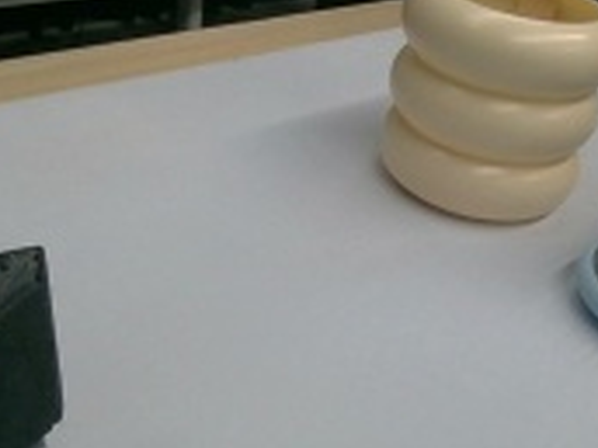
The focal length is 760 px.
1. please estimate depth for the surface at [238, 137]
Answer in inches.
Around 15.8 in.
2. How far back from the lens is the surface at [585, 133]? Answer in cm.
The camera is 33.9 cm from the surface at [585, 133].
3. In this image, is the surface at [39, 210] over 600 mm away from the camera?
no
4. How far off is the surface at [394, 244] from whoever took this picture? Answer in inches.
Its depth is about 13.2 in.
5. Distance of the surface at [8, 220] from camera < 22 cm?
no
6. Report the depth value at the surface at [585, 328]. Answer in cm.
Around 30.4 cm.
